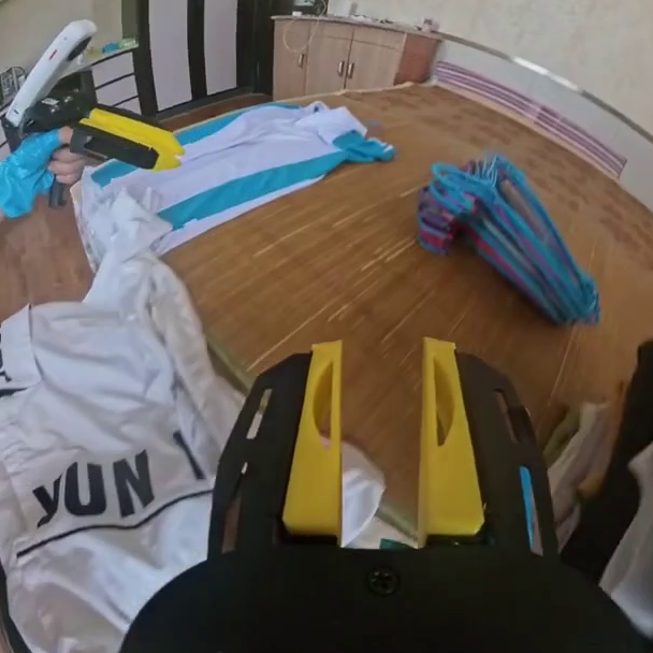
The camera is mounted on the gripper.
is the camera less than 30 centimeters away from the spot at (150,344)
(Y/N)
N
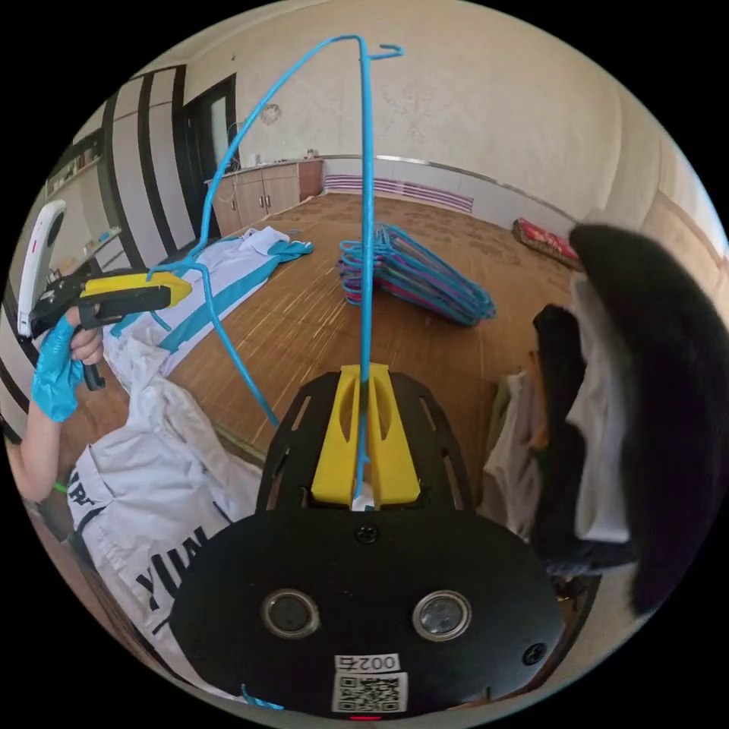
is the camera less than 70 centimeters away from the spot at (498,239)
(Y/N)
N
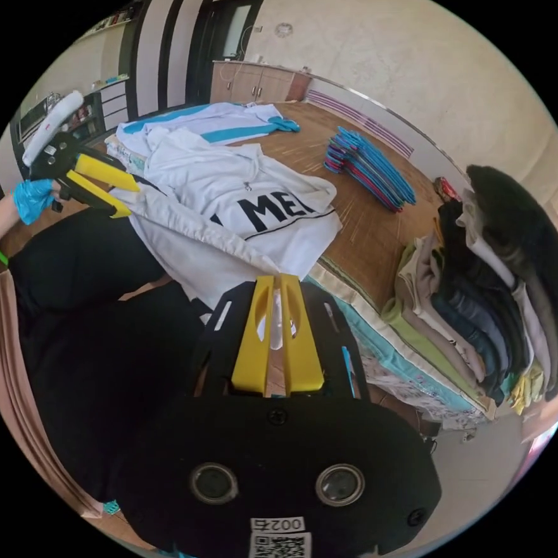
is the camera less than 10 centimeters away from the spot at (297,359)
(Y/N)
Y
